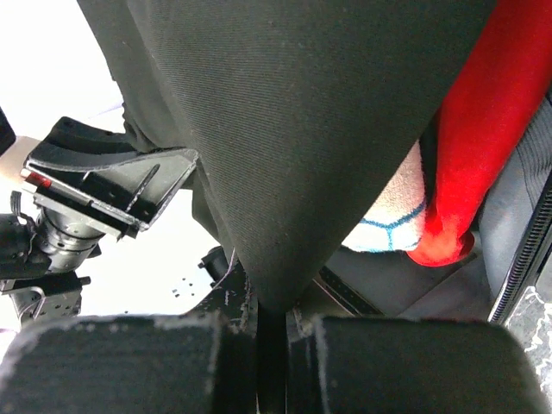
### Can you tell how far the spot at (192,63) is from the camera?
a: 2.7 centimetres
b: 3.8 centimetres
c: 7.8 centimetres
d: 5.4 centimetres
c: 7.8 centimetres

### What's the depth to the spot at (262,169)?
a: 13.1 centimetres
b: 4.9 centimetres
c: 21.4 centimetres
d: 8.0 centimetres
d: 8.0 centimetres

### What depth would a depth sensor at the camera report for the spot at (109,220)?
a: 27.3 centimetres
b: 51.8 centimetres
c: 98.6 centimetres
a: 27.3 centimetres

